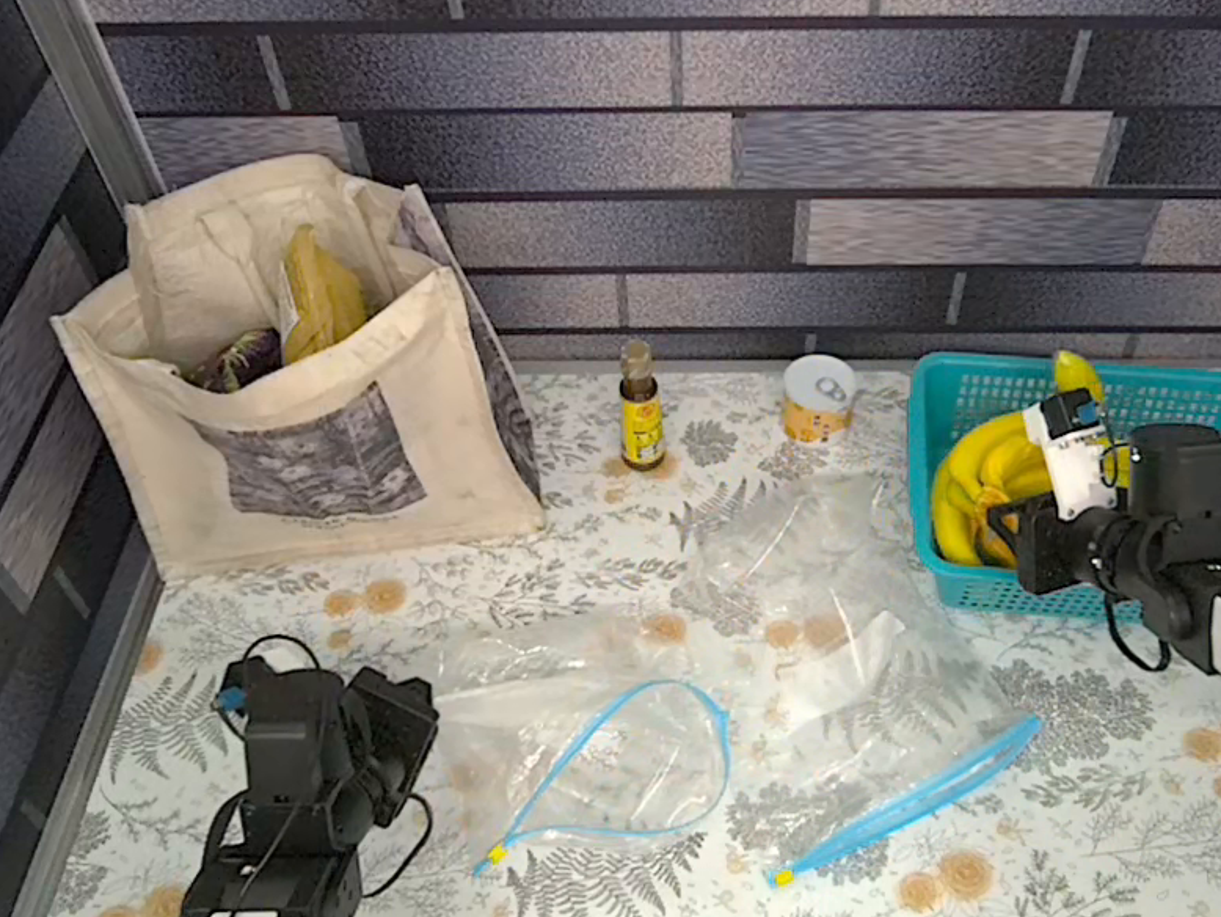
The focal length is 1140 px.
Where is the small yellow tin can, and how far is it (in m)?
(816, 388), 1.137 m
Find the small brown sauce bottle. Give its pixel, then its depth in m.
(642, 394), 1.077 m
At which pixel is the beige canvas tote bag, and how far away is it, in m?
(294, 363), 0.855 m
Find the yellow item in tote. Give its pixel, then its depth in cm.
(331, 297), 96.9 cm
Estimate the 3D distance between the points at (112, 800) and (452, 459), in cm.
38.8
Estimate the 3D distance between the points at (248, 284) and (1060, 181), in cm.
76.9
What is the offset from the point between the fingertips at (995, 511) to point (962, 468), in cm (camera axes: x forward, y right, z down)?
3.3, -2.0, -3.5
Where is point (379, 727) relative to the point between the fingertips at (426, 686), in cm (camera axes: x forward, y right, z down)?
-10.4, -0.6, 0.8
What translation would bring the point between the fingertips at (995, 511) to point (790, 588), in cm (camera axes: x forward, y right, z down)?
10.0, -16.4, 7.4
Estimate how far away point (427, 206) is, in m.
0.969
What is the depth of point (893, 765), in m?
0.890
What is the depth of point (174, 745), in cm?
95.7
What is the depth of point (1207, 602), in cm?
68.1
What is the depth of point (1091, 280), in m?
1.201
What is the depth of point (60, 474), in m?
0.976
